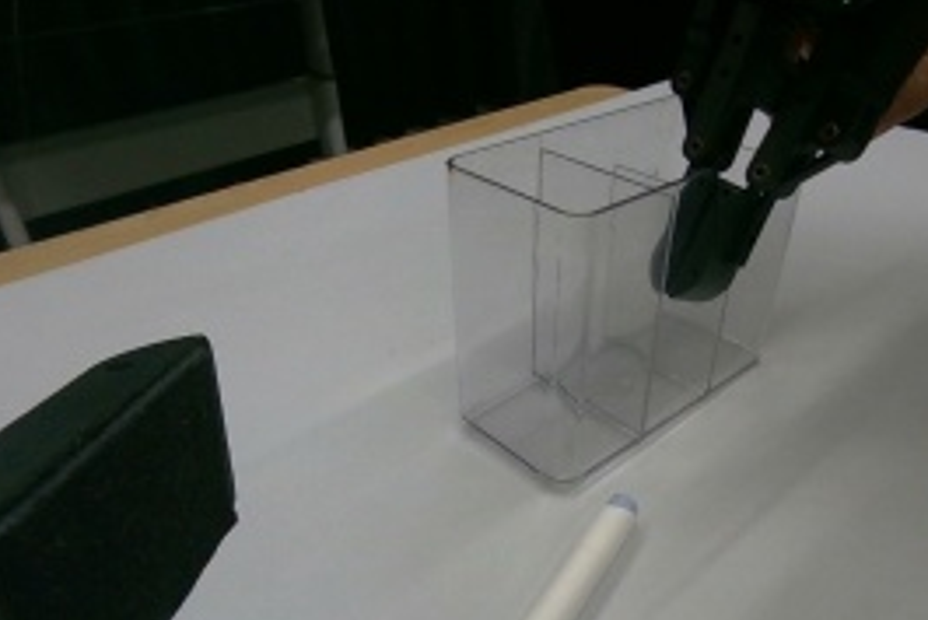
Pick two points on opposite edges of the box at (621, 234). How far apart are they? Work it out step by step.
Actual size ~ 12.8 cm
Edges: (616, 112), (632, 444)
Size in the image = sqrt((632 - 616)**2 + (444 - 112)**2) = 332 px
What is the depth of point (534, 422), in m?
0.27
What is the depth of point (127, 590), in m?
0.07
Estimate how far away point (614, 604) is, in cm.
23.2
